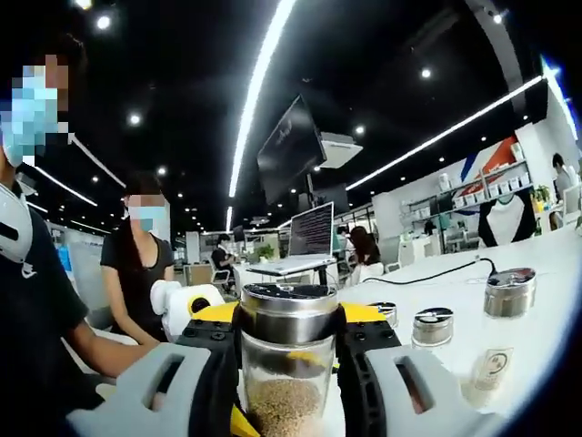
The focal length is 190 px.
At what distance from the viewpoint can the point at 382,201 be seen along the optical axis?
5.42 metres

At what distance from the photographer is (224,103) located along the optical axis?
229.0cm

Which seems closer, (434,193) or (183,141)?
(183,141)

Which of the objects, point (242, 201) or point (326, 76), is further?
point (242, 201)

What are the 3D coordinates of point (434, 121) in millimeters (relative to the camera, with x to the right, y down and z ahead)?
(2912, -1935, 2666)

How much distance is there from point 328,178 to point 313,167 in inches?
170.28

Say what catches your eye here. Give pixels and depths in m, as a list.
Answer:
- black shirt [136, 273]: 0.557 m
- bottle [287, 363]: 0.078 m

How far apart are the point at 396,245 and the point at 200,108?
3.34m

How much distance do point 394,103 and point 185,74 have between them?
3115mm

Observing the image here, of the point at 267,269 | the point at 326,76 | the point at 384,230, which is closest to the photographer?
the point at 267,269

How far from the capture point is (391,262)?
7.146 ft

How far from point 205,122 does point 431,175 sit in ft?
18.31

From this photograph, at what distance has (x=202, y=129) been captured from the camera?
2.74 meters

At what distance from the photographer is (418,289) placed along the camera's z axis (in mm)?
448

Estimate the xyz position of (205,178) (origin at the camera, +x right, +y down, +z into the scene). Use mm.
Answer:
(-2049, -961, 4361)

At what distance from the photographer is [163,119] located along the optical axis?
225.6 cm

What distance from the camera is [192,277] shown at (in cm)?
479.4

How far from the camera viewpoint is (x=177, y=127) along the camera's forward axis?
8.288 ft
